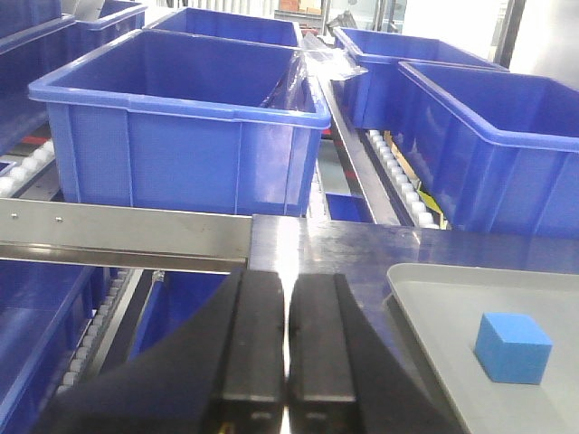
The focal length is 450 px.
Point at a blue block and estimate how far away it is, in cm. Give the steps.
Location: (513, 347)
Endpoints: (511, 383), (516, 314)
Apparent size = √((516 - 511)² + (383 - 314)²) = 69 px
True size ≈ 4.8 cm
Distance = focal length · true size / apparent size = 450 · 4.8 / 69 = 31.3 cm
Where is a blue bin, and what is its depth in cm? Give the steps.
Location: (161, 124)
Endpoints: (49, 112), (320, 131)
Apparent size = √((320 - 49)² + (131 - 112)²) = 272 px
True size ≈ 31.8 cm
Distance = focal length · true size / apparent size = 450 · 31.8 / 272 = 52.6 cm
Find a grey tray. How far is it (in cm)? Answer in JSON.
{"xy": [443, 300], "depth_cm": 41.3}
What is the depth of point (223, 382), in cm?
7.6
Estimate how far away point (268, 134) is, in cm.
54.7
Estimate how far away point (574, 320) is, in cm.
40.5
